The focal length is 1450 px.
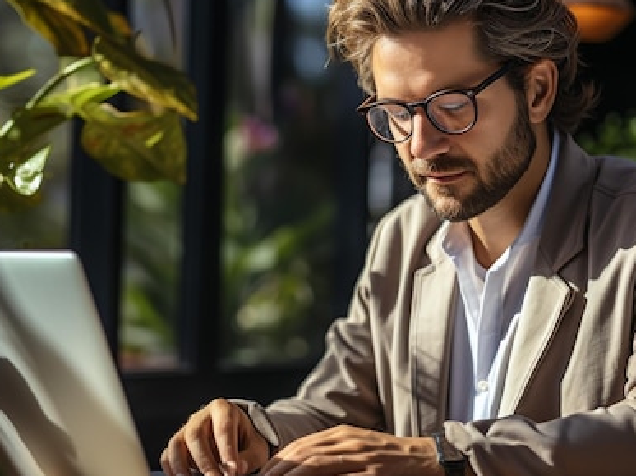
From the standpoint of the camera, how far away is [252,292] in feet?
20.0

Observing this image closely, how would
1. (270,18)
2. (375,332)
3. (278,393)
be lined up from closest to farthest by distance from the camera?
1. (375,332)
2. (278,393)
3. (270,18)

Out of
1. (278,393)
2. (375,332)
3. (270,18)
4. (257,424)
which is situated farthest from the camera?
(270,18)

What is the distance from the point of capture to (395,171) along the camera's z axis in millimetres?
5554

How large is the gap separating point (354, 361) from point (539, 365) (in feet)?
1.34

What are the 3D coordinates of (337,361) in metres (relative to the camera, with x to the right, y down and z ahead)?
(0.03, 0.22, 2.53)

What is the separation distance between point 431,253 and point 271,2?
3.87 metres

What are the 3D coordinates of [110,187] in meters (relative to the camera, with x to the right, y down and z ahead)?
(-0.56, -0.14, 3.93)

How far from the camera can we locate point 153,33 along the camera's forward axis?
18.9 ft

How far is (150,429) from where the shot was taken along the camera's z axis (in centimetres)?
418

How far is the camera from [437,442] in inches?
72.2

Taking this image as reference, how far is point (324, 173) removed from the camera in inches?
254

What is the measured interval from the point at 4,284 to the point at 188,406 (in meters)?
2.89

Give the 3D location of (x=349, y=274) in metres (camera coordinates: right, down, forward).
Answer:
(0.11, 0.14, 5.30)

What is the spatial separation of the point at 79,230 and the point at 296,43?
2.64 metres

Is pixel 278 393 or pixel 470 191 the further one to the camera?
pixel 278 393

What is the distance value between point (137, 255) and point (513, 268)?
363cm

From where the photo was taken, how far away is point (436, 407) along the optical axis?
7.85 ft

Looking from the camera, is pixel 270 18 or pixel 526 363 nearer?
pixel 526 363

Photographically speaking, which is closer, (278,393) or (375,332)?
(375,332)

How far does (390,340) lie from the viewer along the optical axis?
250cm

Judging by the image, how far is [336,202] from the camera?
17.5ft

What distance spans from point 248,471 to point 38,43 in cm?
348
